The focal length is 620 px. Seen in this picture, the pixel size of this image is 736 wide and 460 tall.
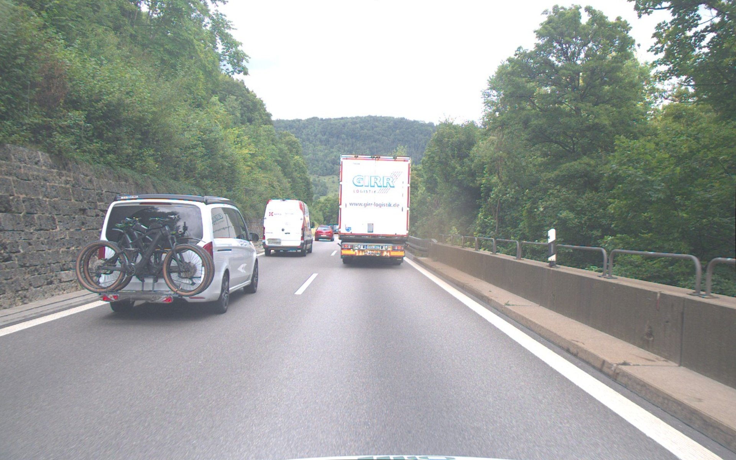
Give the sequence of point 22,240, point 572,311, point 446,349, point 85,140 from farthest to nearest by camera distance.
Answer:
point 85,140 > point 22,240 > point 572,311 > point 446,349

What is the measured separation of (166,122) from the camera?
21962 mm

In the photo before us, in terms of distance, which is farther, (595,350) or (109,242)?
(109,242)

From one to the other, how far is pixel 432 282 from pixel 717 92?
8.23 metres

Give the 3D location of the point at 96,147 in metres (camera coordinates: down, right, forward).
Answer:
(-1.92, -7.11, 15.82)

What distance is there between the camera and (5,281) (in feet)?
34.0

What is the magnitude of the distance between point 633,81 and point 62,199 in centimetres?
2188

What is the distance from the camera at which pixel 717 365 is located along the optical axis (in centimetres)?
593

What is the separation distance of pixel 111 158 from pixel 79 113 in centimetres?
214

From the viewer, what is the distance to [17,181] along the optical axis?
1167 centimetres

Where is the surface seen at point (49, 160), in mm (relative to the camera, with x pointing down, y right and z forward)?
(-1332, -6870, 13092)

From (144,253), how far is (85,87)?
8.64 meters

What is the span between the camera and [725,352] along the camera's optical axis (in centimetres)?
579

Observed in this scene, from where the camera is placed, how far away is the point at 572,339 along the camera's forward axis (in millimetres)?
8075

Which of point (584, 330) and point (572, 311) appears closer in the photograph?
point (584, 330)

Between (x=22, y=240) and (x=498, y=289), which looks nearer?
(x=22, y=240)

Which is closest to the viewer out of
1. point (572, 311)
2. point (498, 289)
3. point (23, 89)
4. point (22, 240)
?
point (572, 311)

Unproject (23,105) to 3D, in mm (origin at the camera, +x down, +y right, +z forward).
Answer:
(-2313, -7020, 12402)

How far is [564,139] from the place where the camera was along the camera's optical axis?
90.9 ft

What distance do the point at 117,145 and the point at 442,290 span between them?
9679 millimetres

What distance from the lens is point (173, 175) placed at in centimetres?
2299

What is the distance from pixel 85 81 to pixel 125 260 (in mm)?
9301

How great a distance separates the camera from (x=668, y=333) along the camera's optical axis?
688 cm
